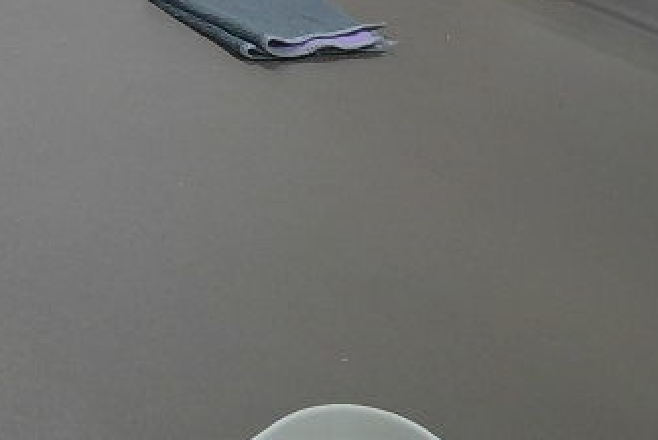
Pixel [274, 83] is 0 mm above the tabletop.
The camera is 206 mm above the tabletop.
